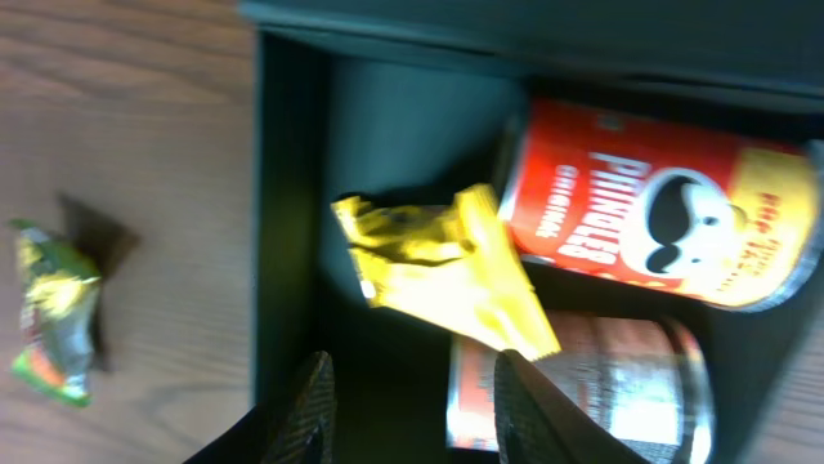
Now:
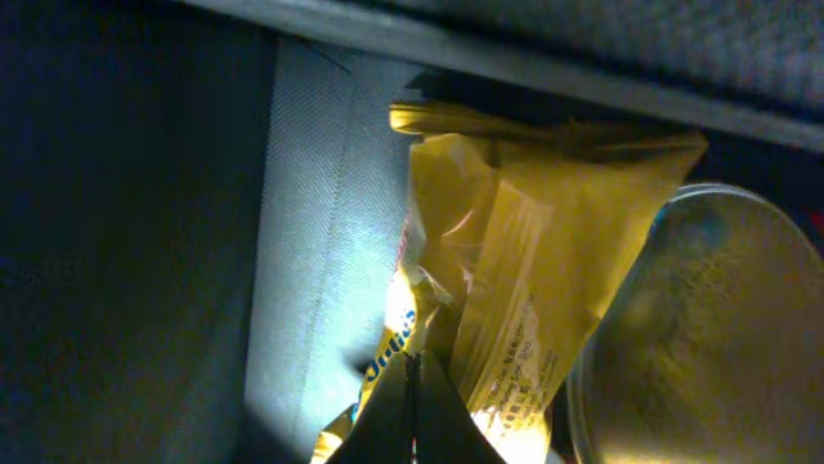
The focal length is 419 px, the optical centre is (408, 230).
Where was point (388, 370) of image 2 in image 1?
on the gripper
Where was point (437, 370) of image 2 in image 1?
on the gripper
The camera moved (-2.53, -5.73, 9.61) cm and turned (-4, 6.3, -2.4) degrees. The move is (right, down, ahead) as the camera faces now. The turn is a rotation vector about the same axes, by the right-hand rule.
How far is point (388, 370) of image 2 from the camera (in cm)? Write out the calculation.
In image 1: it moves with the camera, so can't triangulate
Depth by eye: about 8.4 cm
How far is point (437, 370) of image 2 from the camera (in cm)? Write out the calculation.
In image 1: it moves with the camera, so can't triangulate
Depth by eye: about 8.5 cm
